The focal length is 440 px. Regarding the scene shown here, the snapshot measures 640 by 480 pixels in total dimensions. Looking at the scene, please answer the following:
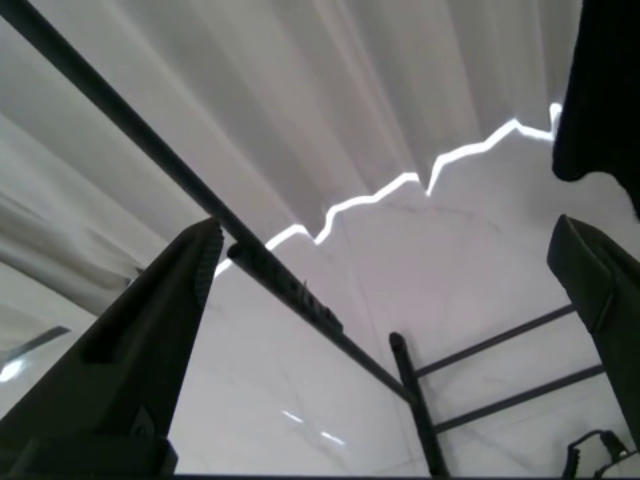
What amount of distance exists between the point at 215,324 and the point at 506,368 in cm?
94.1

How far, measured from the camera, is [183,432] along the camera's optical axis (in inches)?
51.99

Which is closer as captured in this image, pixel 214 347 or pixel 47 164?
pixel 47 164

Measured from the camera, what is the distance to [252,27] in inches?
41.17

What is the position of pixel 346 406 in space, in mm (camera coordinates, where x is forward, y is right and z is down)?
(1146, 68, 439)

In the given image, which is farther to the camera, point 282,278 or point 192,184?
point 282,278

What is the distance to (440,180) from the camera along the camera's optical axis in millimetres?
1418

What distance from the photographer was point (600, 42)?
57.2 centimetres

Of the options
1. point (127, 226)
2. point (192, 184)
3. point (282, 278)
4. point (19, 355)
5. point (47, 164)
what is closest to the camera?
point (192, 184)

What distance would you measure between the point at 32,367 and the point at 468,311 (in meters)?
1.69

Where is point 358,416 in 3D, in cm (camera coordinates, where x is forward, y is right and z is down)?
(111.6, 9.8, 45.6)

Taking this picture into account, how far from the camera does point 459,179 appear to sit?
1.39 meters

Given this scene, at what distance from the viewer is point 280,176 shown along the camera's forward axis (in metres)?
1.38

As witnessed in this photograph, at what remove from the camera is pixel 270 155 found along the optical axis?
4.338 ft

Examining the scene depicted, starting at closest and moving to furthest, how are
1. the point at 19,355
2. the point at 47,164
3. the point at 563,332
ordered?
the point at 563,332, the point at 47,164, the point at 19,355

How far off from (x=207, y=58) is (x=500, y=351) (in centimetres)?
101.3

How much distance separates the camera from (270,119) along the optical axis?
1245 millimetres

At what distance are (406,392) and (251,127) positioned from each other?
81.2 centimetres

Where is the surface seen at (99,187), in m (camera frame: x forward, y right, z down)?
(1.264, -0.620, -0.148)

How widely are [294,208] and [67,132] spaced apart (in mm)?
665

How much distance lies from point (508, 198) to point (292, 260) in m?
0.73

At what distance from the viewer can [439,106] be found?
1309 millimetres

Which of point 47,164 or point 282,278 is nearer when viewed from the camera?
point 282,278
